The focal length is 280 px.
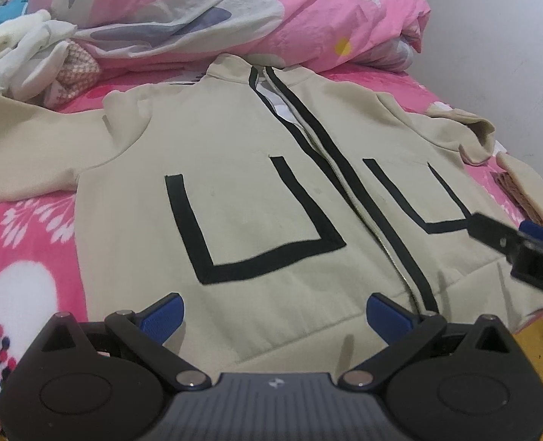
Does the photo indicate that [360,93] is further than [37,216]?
Yes

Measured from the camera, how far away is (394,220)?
24.7 centimetres

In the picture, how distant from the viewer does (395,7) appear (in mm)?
597

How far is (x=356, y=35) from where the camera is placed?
546mm

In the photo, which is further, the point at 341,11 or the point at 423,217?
the point at 341,11

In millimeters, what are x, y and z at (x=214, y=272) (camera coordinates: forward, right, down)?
(183, -38, 34)

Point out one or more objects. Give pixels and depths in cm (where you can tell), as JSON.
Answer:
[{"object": "pink floral sheet", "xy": [19, 243]}, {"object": "beige zip jacket", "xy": [242, 182], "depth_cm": 25.3}]

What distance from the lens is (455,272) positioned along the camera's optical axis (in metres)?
0.218

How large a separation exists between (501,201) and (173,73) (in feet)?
1.990

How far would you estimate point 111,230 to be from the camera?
0.641 feet

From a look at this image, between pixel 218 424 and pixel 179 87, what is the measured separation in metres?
0.440

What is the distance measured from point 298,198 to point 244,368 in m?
0.151

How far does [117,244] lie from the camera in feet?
0.619

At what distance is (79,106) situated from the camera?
0.350 m

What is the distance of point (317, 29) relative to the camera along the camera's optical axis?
45.0 cm

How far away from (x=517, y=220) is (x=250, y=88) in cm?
47.3

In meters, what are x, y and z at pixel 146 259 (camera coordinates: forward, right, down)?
(0.183, -0.086, 0.027)

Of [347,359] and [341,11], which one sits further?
[341,11]
